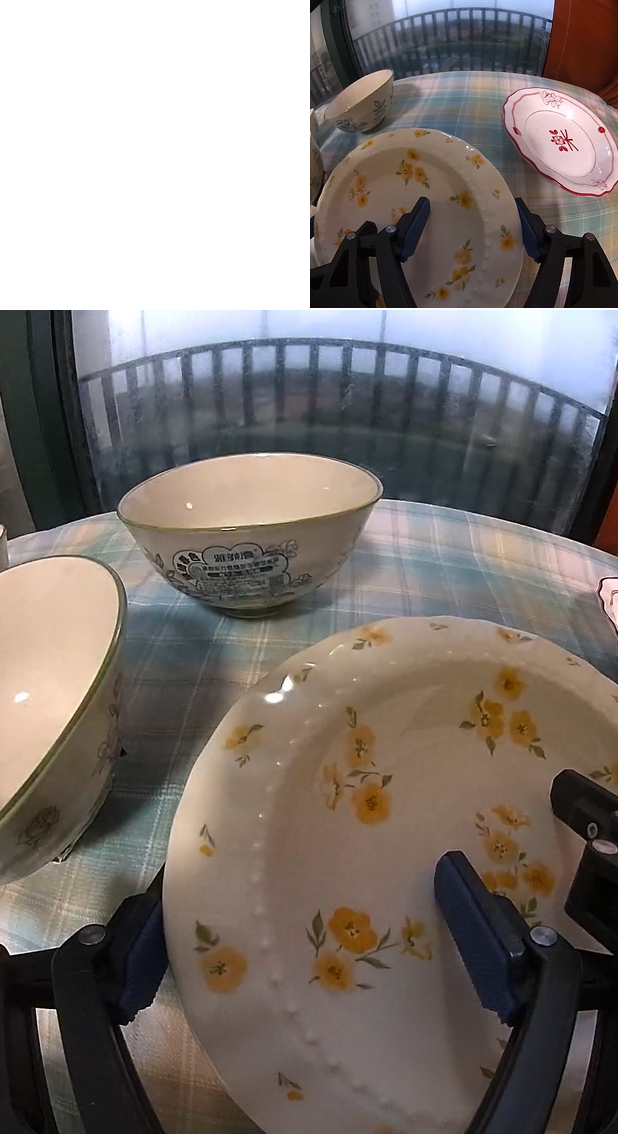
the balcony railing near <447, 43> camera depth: 0.362 m
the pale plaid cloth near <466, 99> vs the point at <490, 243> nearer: The point at <490, 243>
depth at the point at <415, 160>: 0.131 m
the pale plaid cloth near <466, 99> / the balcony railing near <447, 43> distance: 0.305 m
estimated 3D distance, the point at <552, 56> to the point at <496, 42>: 0.192 m
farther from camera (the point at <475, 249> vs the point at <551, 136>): The point at <551, 136>
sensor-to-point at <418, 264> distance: 0.090 m
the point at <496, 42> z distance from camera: 0.342 m
